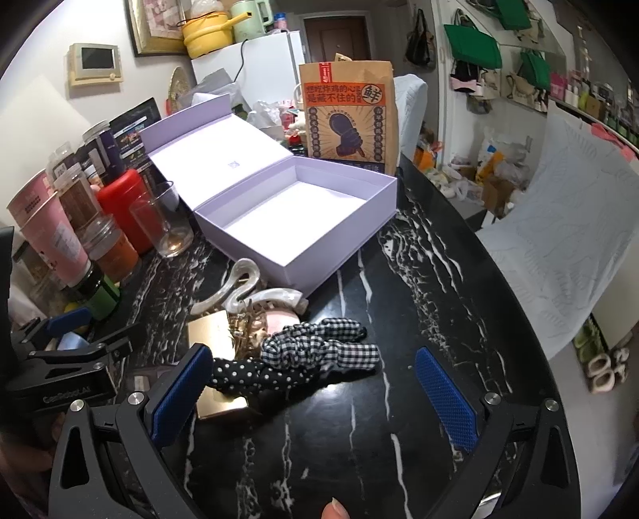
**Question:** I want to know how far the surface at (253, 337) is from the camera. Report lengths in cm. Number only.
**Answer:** 19.6

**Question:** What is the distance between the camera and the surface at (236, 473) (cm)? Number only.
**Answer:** 14.8

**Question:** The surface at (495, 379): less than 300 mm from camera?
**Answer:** yes

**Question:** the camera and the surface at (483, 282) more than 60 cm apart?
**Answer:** no

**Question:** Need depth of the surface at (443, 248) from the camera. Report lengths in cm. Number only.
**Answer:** 29.4

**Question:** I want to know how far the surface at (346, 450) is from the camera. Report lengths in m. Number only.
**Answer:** 0.157

